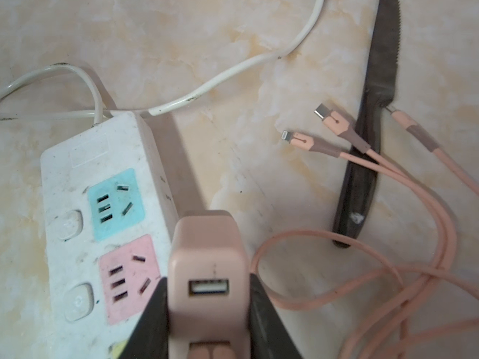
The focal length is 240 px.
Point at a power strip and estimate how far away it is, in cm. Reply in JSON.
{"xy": [70, 184], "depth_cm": 16.3}
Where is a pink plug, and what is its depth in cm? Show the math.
Position in the image: (205, 240)
Edge pixels: (167, 294), (249, 293)
Apparent size = sqrt((249 - 167)^2 + (294 - 293)^2) = 82 px
Real size: about 2.5 cm
Distance from the camera = focal length * real size / apparent size = 240 * 2.5 / 82 = 7.3 cm
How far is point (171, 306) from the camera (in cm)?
7.5
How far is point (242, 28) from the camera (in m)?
0.23
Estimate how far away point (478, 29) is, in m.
0.18
